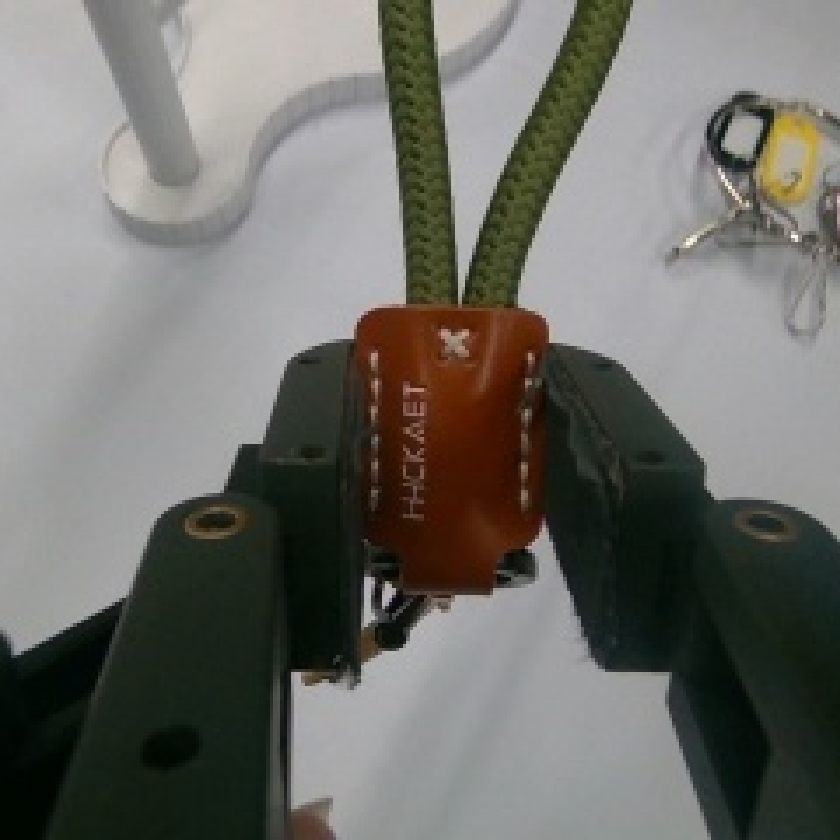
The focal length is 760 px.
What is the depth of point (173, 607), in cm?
6.4
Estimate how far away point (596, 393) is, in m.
0.09
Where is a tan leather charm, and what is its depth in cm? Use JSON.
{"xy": [446, 362], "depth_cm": 9.7}
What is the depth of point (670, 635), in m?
0.08
